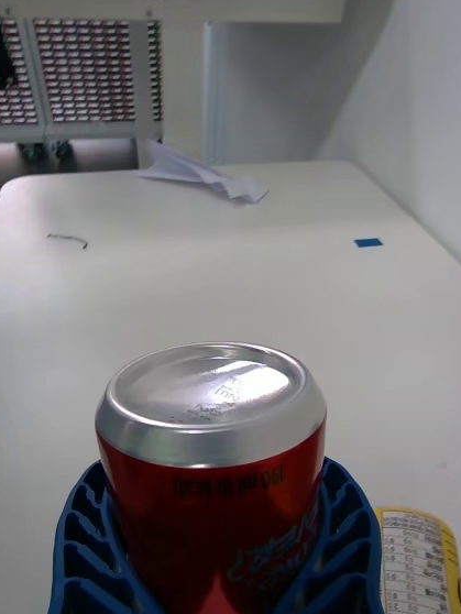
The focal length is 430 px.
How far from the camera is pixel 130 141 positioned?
9.660 feet

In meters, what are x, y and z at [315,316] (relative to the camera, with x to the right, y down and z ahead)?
(0.089, 0.010, 0.460)

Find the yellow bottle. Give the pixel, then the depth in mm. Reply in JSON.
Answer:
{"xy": [424, 579], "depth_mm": 218}

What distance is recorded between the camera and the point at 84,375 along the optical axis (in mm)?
383

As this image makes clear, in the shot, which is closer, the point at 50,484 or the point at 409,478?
the point at 50,484

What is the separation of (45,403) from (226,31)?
1642mm

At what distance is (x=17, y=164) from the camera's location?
256.0 cm

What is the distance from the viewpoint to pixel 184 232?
22.59 inches

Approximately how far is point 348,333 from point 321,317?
33mm

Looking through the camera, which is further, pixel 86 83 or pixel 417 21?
pixel 86 83

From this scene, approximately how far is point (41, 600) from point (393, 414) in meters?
0.293

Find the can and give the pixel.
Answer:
(212,473)

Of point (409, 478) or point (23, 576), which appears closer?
point (23, 576)

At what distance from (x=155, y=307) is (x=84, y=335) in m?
0.079

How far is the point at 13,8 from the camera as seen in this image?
609mm

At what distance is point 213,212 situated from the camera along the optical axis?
0.616 m

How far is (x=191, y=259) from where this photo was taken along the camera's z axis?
0.528 metres

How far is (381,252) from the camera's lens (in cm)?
56.0

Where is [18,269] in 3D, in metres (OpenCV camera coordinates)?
(-0.249, -0.045, 0.496)
